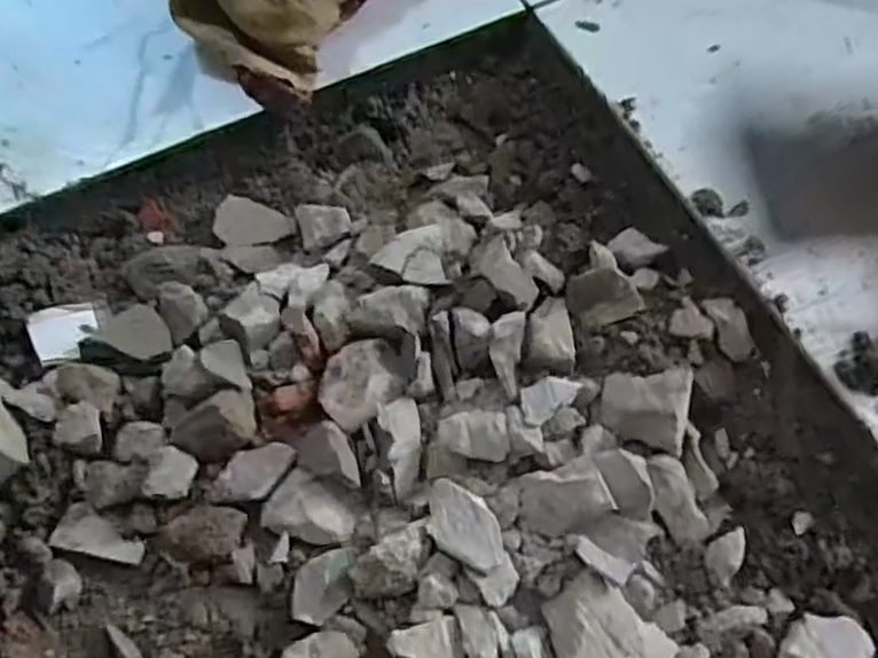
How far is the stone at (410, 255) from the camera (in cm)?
65.7
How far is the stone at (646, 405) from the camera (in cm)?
57.3
